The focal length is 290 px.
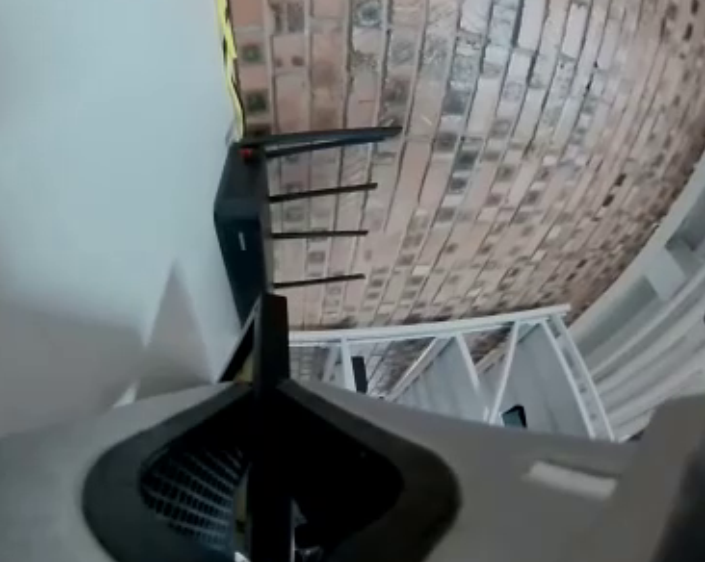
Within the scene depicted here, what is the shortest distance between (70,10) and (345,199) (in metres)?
0.586

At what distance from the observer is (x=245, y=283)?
31.9 cm

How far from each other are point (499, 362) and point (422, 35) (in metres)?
1.524

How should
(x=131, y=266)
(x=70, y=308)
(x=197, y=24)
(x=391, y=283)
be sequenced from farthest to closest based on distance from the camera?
(x=391, y=283), (x=197, y=24), (x=131, y=266), (x=70, y=308)

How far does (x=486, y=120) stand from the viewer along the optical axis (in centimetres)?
53.4

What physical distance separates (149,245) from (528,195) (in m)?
0.848

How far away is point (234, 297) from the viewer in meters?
0.336

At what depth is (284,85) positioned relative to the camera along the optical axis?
398mm

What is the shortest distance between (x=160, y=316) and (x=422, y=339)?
4.000 feet

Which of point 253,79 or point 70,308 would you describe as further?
point 253,79

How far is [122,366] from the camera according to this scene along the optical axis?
0.092 metres

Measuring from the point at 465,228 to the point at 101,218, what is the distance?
2.622 ft

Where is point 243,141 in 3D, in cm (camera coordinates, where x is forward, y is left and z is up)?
(29.0, 11.8, 16.0)

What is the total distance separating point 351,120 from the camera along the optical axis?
0.476 meters

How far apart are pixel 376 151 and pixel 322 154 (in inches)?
4.15

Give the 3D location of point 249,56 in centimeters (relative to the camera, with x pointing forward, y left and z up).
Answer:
(34.6, 13.9, 34.5)

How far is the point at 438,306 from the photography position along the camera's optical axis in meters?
1.065

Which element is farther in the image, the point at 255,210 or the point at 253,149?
the point at 253,149

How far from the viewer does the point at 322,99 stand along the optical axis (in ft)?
1.420

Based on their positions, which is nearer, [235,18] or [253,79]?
[235,18]

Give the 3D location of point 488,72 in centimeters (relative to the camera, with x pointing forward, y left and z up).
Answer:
(45.5, -27.0, 36.2)

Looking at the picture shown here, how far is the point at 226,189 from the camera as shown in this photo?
25.8 cm

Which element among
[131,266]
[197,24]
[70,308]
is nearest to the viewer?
[70,308]
